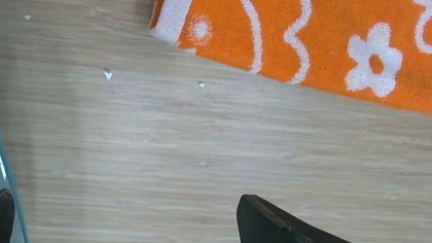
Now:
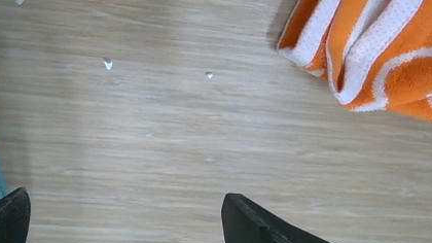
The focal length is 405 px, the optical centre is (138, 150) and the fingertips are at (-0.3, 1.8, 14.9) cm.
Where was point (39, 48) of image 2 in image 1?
[45, 60]
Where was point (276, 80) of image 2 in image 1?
[263, 89]
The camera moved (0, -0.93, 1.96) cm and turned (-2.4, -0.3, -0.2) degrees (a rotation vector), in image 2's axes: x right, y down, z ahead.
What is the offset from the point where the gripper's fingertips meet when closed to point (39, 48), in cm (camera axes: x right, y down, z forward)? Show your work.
Match in image 1: (45, 60)
Lens distortion: small
Corrected for the turn = (45, 60) rotated by (2.4, 0.3, 0.2) degrees = (47, 42)
Disparity in x = 47 − 39 = 8 px, too small to triangulate
Depth by eye ≈ 24.6 cm
Right of the camera = (x − centre x) × depth / focal length = (39 − 138) × 24.6 / 405 = -6.0 cm
Down from the camera = (y − centre y) × depth / focal length = (48 − 150) × 24.6 / 405 = -6.2 cm
From the fingertips = (right, down, depth) − fingertips = (-6.0, -6.2, 24.6) − (-0.3, 1.8, 14.9) = (-5.7, -8.0, 9.7) cm
Would the fingertips close on that exact spot? no
